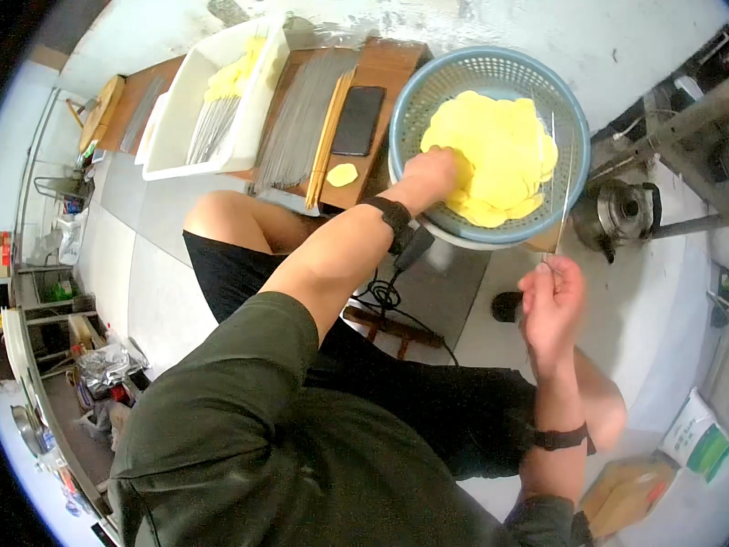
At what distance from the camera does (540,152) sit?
392 millimetres

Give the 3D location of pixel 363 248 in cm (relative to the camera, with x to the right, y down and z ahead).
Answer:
(-0.1, -2.7, 30.7)

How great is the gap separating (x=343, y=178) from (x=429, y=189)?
0.622 ft

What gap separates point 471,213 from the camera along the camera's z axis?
46.1 cm

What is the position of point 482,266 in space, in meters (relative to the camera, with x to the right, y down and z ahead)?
(0.328, -0.019, 0.728)

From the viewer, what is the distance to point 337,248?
287mm

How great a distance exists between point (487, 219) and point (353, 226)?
0.272 metres

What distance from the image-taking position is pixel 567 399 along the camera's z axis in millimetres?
236

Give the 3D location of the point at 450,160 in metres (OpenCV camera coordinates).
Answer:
(0.132, -0.179, 0.402)

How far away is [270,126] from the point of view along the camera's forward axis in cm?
53.3

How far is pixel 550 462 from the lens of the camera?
231 mm

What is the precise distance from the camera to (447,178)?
0.387 metres

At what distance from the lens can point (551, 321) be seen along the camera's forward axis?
25.0 cm

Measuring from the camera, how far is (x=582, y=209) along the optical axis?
56.8 cm
